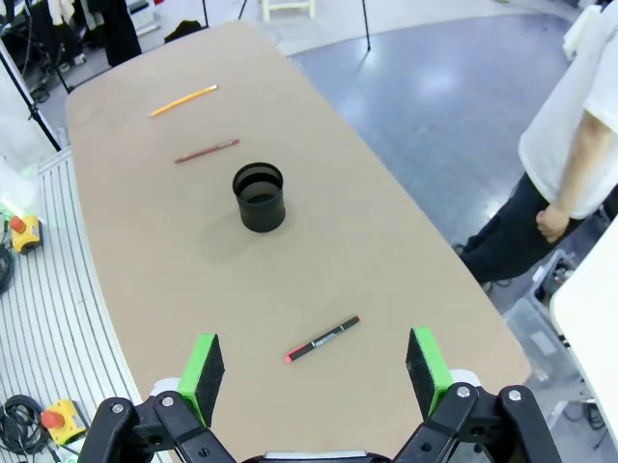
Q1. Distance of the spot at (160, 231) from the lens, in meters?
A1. 0.619 m

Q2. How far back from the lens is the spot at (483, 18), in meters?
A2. 2.847 m

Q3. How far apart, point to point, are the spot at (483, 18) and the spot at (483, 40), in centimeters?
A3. 58.4 cm

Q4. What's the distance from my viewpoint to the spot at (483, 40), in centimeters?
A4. 260.6 cm

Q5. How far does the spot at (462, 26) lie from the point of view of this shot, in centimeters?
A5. 269.3 cm

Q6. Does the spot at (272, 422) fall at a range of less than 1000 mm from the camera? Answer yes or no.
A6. yes

